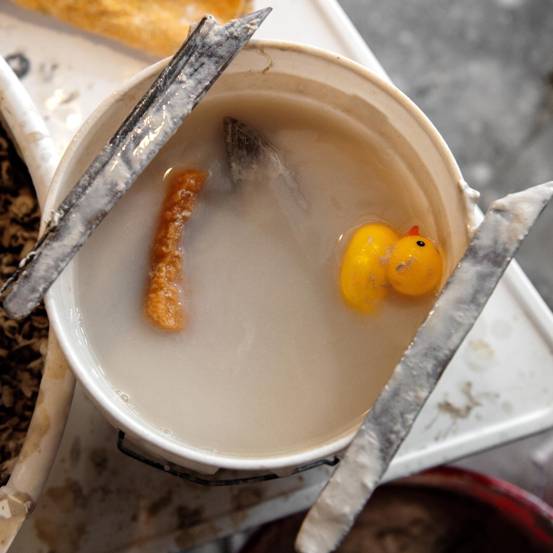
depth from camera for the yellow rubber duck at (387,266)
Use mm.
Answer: 429
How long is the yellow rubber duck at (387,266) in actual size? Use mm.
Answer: 57
